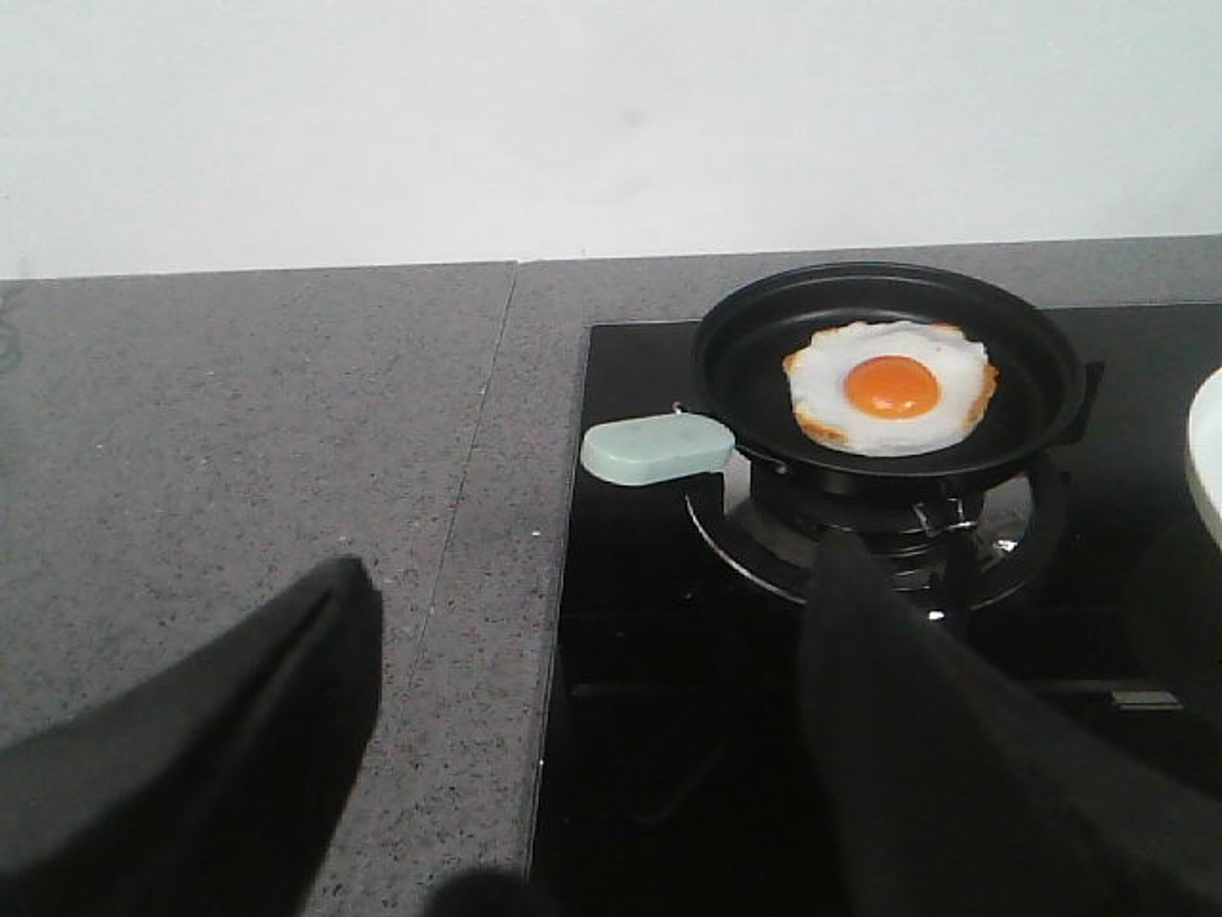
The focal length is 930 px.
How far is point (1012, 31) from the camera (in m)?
0.59
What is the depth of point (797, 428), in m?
0.41
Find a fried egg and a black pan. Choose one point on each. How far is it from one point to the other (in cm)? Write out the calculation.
Fried egg: pixel (892, 388), depth ≈ 40.8 cm
Black pan: pixel (1032, 352), depth ≈ 42.1 cm
Offset in the image plane ≈ 6.7 cm
Depth offset = 42.1 - 40.8 = 1.3 cm
Straight-line distance = √(offset in the image plane² + depth offset²) = √(6.7² + 1.3²) = 6.8 cm
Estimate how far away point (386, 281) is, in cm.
69.3
